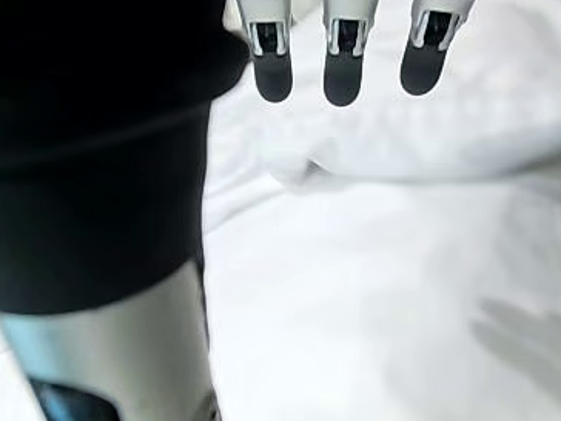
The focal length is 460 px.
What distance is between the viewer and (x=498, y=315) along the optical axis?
7.73 inches

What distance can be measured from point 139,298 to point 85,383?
1.4cm

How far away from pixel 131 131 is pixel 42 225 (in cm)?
1.5

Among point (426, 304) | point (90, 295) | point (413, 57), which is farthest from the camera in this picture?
point (426, 304)

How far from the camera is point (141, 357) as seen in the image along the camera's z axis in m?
0.066

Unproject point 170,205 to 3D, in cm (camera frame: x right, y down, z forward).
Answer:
(-1.4, -0.1, 6.1)

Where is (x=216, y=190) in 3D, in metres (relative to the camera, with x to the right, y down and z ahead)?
(-0.053, -0.017, 0.395)

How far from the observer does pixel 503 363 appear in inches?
7.23

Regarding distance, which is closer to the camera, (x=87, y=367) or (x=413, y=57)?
(x=87, y=367)

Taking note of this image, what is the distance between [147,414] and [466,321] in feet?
0.540

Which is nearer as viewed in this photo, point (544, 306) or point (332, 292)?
point (544, 306)

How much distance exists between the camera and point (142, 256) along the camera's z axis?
0.061 metres

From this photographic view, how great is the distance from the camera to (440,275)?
0.218 metres

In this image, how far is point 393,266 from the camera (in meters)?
0.237

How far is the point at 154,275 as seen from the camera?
6.4cm

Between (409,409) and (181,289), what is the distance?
153mm

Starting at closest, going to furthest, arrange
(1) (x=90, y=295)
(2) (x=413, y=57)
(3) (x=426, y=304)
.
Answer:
1. (1) (x=90, y=295)
2. (2) (x=413, y=57)
3. (3) (x=426, y=304)

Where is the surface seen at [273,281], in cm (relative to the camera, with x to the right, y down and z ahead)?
(-0.4, 4.3, 28.3)

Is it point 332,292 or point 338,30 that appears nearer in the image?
point 338,30

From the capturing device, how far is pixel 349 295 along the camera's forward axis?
0.794 feet

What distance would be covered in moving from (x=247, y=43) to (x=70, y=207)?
1.21 inches

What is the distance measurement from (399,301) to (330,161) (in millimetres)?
118

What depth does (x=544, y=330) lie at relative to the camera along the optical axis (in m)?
0.186
